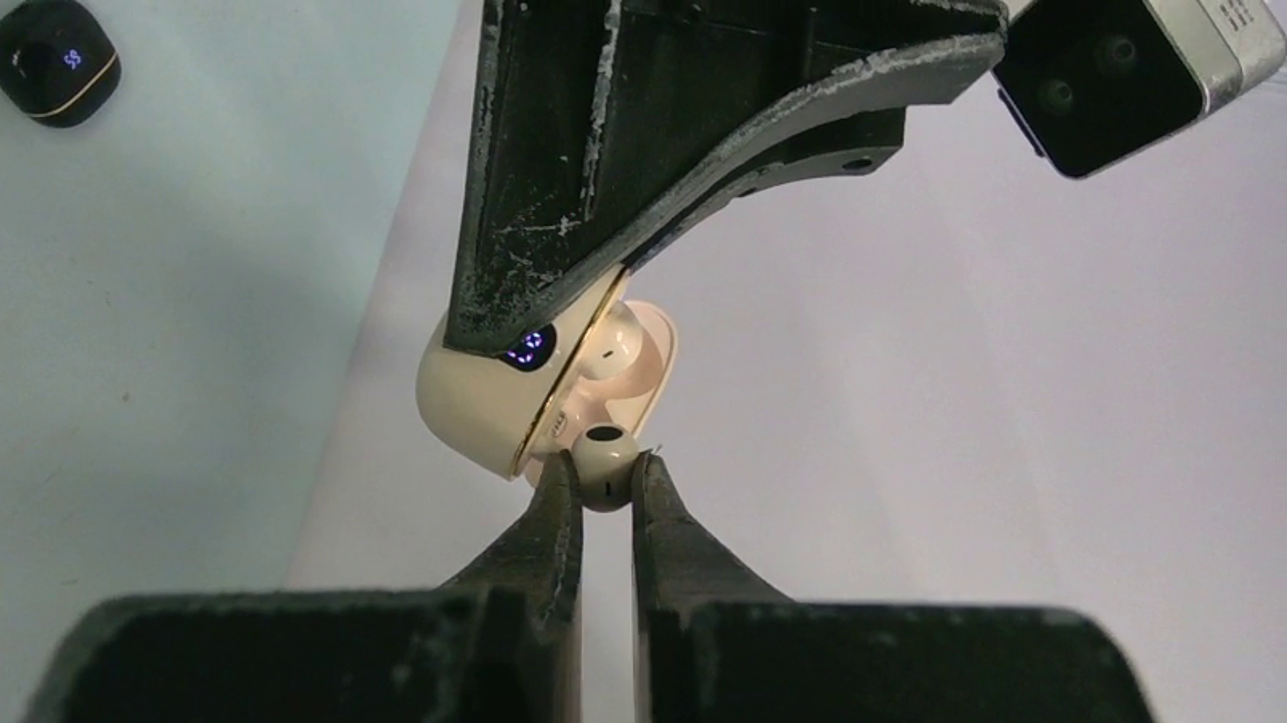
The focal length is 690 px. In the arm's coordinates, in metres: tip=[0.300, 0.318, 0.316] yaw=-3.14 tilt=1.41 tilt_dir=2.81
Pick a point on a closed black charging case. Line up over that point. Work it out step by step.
Closed black charging case: at (52, 61)
Where the gripper would land: left of the picture
Gap right in the picture ≈ 0.154 m
Gap up in the picture ≈ -0.080 m
Picture right, in the arm's axes = (cos(yaw), sin(yaw)) = (cos(-3.14), sin(-3.14)) = (-1.000, -0.002)
Picture up, in the arm's axes = (-sin(yaw), cos(yaw)) = (0.002, -1.000)
Move = gap right × picture right + gap up × picture up = 0.154 × (-1.000, -0.002) + (-0.080) × (0.002, -1.000) = (-0.154, 0.080) m
Goal = tip + move = (0.300, 0.318) + (-0.154, 0.080) = (0.146, 0.398) m
Distance to move = √((-0.154)² + 0.080²) = 0.174 m
Lined up already (within 0.02 m)? 0.174 ≥ 0.02, so no
